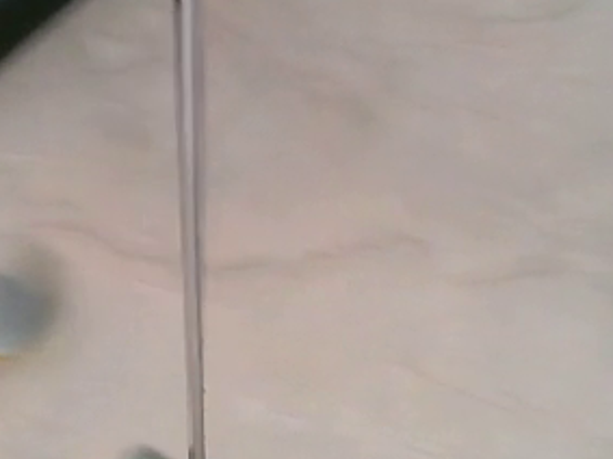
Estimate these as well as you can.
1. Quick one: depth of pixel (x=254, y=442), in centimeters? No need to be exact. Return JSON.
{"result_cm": 41}
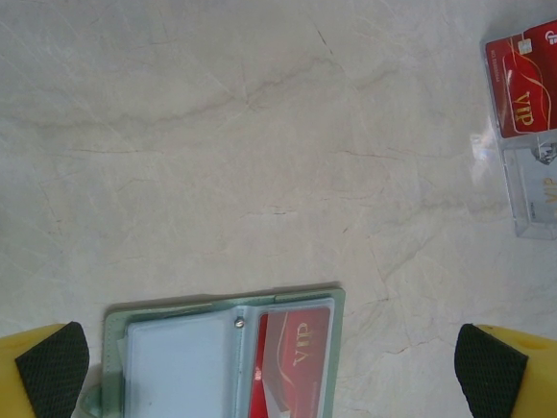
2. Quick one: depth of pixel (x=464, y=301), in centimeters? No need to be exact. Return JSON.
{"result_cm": 36}
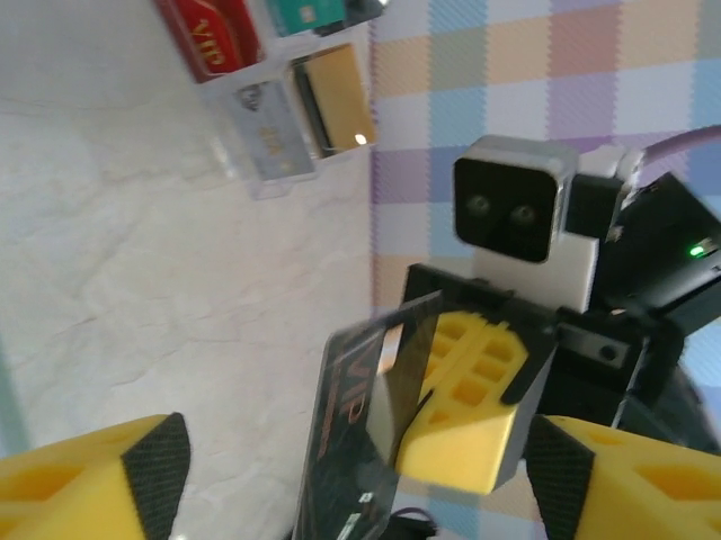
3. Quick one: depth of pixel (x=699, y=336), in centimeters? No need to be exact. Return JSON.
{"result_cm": 59}
